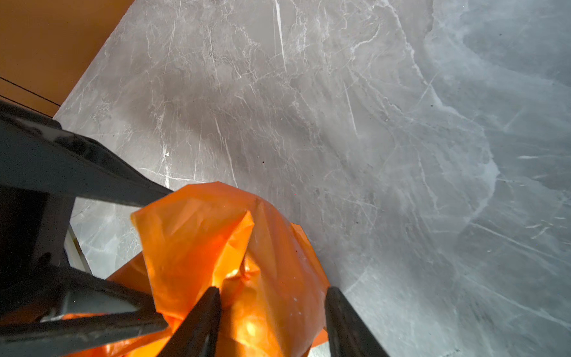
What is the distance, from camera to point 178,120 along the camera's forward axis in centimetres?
32.9

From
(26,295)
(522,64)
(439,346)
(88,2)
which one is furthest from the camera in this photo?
(88,2)

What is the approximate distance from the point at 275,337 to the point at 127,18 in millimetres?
682

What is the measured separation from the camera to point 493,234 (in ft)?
0.585

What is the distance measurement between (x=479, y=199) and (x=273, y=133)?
203 mm

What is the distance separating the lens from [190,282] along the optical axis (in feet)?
0.294

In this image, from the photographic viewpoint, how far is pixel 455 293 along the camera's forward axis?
176 mm

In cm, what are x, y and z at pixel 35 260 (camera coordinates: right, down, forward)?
(-12.7, 3.9, 10.2)

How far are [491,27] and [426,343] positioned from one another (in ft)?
0.894

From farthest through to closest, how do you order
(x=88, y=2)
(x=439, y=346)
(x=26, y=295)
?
(x=88, y=2) → (x=439, y=346) → (x=26, y=295)

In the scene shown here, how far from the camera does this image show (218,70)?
0.330 metres

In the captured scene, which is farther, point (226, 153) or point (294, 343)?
point (226, 153)

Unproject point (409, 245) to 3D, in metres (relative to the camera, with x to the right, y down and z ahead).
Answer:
(0.105, 0.054, 0.193)

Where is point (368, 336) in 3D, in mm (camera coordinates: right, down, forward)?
(25, 45, 69)

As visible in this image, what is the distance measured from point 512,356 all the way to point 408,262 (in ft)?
0.247

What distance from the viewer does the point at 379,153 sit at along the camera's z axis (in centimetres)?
22.1

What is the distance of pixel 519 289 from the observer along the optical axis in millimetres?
166

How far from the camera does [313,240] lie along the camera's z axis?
0.715 ft

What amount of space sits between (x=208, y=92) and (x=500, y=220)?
1.163 ft

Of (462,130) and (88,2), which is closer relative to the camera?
(462,130)

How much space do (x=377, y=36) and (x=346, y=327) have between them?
0.285 m

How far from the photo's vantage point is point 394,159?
0.215 metres
